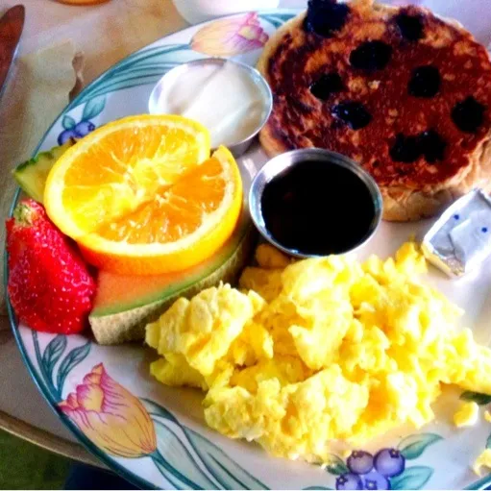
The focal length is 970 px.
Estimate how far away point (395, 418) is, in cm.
36.8
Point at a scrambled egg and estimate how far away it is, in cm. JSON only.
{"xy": [319, 350], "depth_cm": 37.2}
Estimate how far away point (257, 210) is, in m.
0.417
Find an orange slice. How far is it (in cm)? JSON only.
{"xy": [146, 194], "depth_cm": 40.6}
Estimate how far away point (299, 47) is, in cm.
47.6
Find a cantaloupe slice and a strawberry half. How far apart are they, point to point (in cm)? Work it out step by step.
Cantaloupe slice: at (162, 289), depth ≈ 39.2 cm
Strawberry half: at (46, 274), depth ≈ 37.6 cm
Gap in the image plane ≈ 4.3 cm
Depth gap = 39.2 − 37.6 = 1.6 cm
Total distance = √(gap in the image plane² + depth gap²) = √(4.3² + 1.6²) = 4.6 cm
